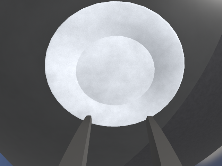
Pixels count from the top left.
If I'm looking through this camera, how far away is the plate at (114,63)? -> ~193 mm
The spot at (22,82) nearer to the lens than the spot at (137,23)? True or false? -> false
What's the 3D distance the plate at (114,63) to the spot at (132,94)? -> ~70 mm
What's nearer the camera in this picture, the spot at (193,126) or the spot at (65,87)? -> the spot at (65,87)
the depth at the spot at (42,63)? -> ~193 mm
I want to know how far the spot at (132,94) is from the camera. -> ~226 mm
